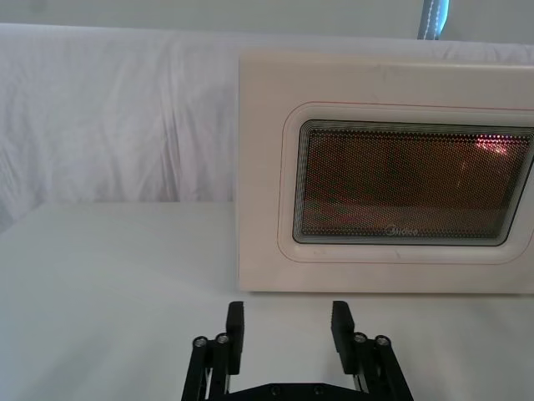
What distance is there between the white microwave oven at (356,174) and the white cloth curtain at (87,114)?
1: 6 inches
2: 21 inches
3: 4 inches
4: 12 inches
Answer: 2
